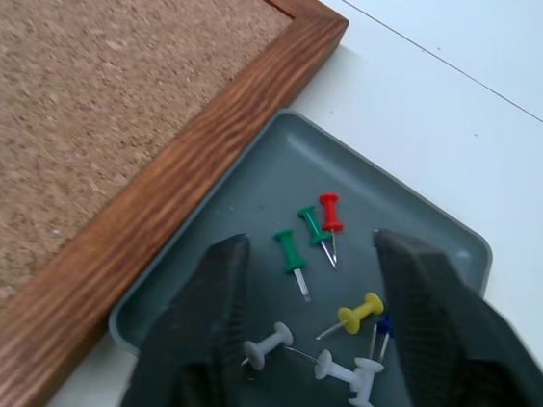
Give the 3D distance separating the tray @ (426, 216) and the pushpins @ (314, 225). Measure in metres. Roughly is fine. 0.05
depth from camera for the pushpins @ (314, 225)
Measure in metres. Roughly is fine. 0.13
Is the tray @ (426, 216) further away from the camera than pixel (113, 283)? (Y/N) Y
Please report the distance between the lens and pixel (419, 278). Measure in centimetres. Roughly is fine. 7
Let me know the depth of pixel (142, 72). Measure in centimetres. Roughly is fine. 12
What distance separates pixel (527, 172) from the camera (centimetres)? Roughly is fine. 18
